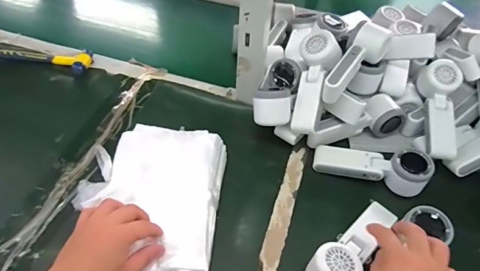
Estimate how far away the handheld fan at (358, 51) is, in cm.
57.8
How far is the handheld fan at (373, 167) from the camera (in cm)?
56.0
